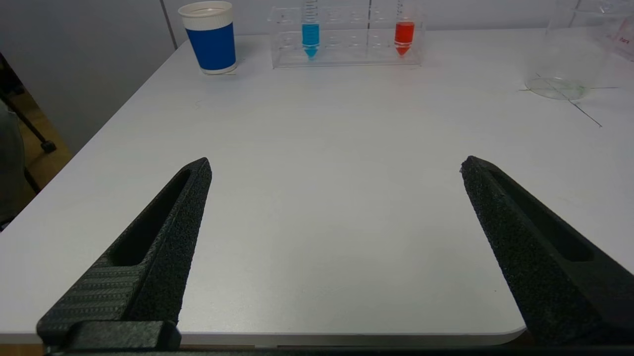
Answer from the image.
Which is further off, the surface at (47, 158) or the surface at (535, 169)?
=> the surface at (47, 158)
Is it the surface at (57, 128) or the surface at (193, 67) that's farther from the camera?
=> the surface at (57, 128)
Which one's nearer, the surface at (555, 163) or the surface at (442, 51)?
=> the surface at (555, 163)
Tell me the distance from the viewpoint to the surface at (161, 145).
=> ~37.5 cm
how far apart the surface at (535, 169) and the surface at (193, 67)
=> ~51.8 cm
